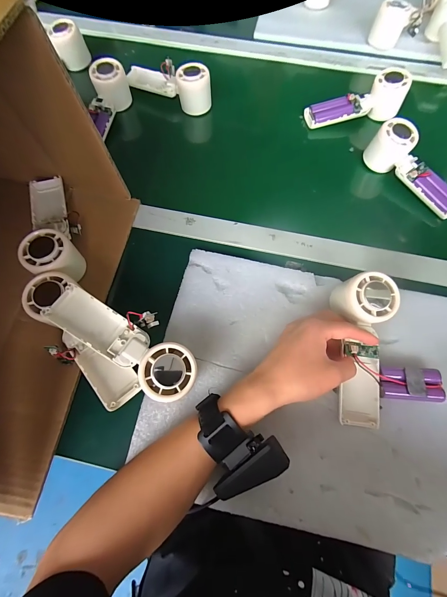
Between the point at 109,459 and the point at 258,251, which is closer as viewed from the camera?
the point at 109,459

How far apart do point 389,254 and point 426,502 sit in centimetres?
29.0

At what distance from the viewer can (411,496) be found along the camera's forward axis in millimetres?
277

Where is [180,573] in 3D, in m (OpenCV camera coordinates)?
(-0.055, 0.352, 0.353)

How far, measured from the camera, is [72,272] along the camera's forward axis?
0.332m

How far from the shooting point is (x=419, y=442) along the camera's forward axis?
0.297 m

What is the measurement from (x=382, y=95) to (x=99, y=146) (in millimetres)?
464

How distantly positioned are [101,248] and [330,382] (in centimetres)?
33.2

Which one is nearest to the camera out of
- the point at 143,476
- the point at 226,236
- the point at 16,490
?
the point at 143,476

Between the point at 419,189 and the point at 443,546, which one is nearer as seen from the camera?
the point at 443,546

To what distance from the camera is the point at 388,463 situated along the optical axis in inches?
11.36

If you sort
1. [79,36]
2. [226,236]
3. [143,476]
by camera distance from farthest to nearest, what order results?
[79,36], [226,236], [143,476]

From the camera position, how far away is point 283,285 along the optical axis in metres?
0.361

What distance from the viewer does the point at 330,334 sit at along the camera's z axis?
27.6cm

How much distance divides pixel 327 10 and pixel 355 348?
0.745 metres

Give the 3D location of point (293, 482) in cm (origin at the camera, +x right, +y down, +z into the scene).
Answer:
(7.1, 18.8, 28.1)

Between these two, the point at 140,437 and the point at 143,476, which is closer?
the point at 143,476

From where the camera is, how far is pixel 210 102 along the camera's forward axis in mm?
489

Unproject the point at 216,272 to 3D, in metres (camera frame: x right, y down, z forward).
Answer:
(-0.009, -0.035, 0.365)

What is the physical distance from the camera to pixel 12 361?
1.070 ft

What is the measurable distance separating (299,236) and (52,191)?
365 millimetres

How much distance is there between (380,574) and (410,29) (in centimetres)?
95.5

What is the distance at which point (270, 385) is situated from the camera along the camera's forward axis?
0.815 feet
